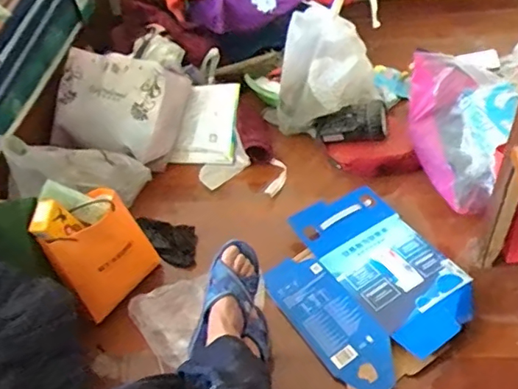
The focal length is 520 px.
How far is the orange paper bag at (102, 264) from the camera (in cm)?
108.9
